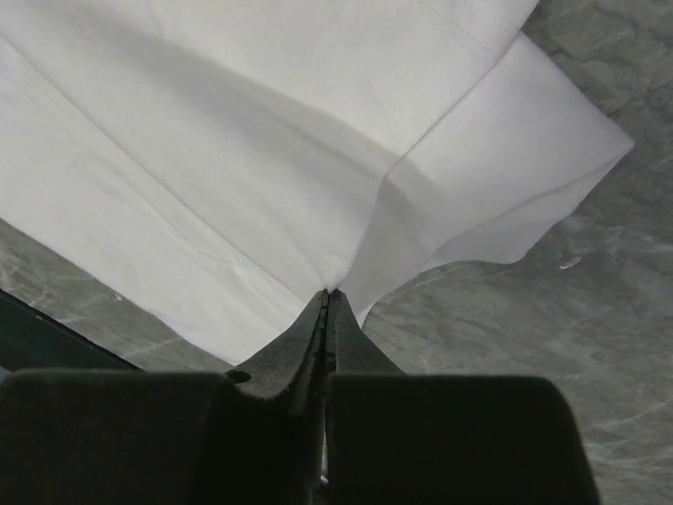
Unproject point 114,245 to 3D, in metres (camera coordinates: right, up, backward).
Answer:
(-0.125, 0.003, -0.222)

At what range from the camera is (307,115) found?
0.155 m

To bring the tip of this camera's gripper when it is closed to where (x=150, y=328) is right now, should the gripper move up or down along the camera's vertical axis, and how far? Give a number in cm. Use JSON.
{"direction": "down", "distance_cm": 3.5}

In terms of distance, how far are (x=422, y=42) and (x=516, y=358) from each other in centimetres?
16.3

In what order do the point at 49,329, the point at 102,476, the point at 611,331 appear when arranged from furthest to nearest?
the point at 49,329 > the point at 611,331 > the point at 102,476

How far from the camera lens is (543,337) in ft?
0.665

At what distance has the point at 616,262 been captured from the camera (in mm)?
169

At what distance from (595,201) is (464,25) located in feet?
0.272

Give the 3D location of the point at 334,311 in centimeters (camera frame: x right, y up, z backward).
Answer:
(-0.3, -1.8, -12.0)

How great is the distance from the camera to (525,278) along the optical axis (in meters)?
0.184

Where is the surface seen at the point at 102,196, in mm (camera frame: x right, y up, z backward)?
(-123, 28, -208)

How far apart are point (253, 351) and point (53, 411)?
0.212 metres

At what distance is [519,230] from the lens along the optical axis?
164 millimetres

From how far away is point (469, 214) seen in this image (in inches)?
6.32

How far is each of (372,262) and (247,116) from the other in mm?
77

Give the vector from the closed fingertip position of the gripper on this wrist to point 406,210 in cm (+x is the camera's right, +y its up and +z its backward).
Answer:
(3.0, 3.4, -1.6)

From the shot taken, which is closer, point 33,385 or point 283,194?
point 33,385

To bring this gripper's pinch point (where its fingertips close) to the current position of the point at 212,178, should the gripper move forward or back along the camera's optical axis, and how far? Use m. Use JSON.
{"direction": "forward", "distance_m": 0.025}

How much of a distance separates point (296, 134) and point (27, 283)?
247 mm

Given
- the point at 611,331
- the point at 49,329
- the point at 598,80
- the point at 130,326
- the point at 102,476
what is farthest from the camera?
the point at 49,329

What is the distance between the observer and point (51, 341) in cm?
32.3

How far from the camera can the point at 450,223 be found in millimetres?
165

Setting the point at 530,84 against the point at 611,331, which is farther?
the point at 611,331

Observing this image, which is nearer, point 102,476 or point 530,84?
point 102,476

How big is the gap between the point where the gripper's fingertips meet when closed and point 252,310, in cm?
8.5

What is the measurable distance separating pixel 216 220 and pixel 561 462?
17.8cm

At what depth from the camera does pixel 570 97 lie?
0.133m
